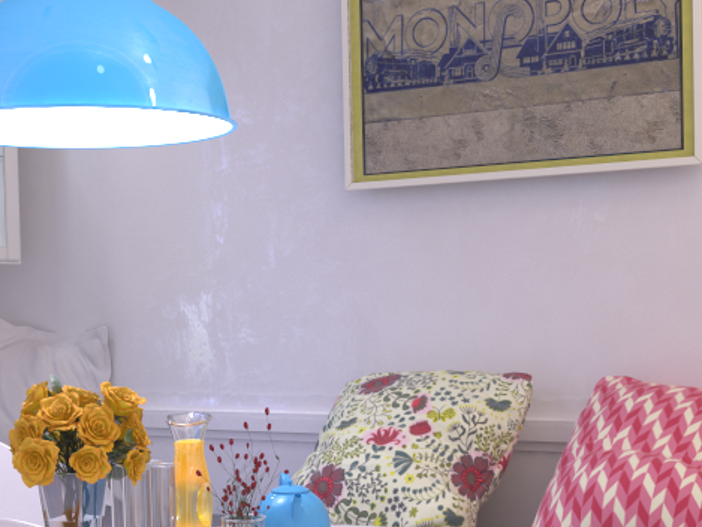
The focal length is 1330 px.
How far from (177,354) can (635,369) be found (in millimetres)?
1420

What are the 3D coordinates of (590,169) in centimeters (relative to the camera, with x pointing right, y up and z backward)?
(59, 23, -330)

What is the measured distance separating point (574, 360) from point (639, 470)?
0.59 meters

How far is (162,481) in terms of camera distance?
2.25m

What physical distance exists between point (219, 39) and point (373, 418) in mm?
1320

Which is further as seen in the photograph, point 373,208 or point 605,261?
point 373,208

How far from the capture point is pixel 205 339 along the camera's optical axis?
3958 millimetres

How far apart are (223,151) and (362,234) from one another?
53 centimetres

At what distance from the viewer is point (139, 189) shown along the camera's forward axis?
409cm

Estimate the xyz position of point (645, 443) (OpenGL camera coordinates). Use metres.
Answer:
(0.65, -0.40, -2.92)

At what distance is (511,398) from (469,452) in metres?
0.17

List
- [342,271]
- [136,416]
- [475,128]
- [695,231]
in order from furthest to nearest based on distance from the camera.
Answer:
[342,271] → [475,128] → [695,231] → [136,416]

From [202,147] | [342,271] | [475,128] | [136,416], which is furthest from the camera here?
[202,147]

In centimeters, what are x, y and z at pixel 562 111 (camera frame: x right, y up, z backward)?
(52, 38, -335)

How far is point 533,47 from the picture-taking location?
339cm

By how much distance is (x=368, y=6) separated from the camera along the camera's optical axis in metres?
3.62

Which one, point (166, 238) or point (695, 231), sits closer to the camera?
point (695, 231)

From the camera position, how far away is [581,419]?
3.12m

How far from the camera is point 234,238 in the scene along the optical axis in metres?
3.91

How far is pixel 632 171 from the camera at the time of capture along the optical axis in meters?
3.32

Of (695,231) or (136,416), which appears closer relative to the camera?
(136,416)

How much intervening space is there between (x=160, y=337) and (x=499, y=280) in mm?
1130

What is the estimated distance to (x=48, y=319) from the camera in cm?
427
